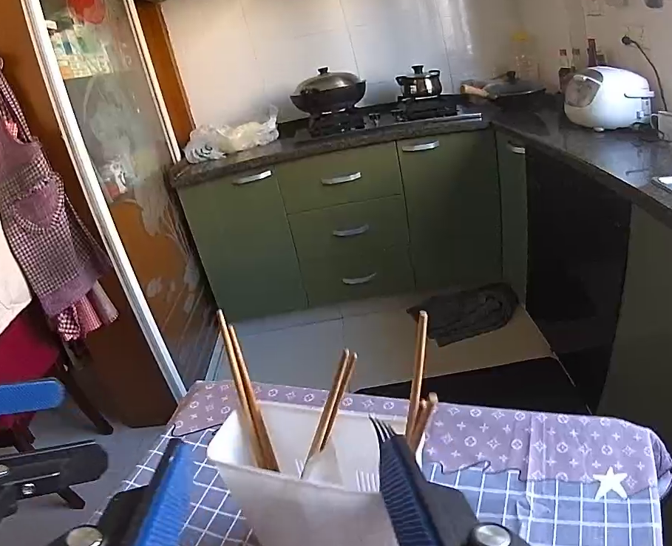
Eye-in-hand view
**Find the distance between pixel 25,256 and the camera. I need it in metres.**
1.113 metres.

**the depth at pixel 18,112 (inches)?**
40.1 inches.

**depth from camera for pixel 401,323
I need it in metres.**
1.934 metres.

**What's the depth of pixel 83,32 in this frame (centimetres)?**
118.8 centimetres.

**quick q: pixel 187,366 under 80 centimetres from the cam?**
No.

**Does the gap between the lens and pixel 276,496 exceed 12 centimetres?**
Yes.

